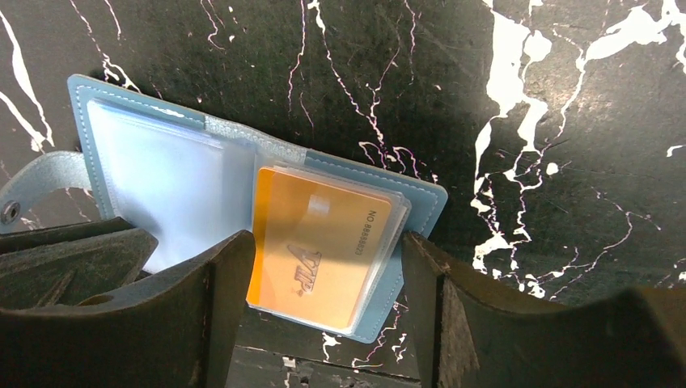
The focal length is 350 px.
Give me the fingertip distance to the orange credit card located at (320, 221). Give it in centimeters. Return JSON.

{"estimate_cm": 0.8}

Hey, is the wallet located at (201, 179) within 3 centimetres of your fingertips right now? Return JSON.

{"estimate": false}

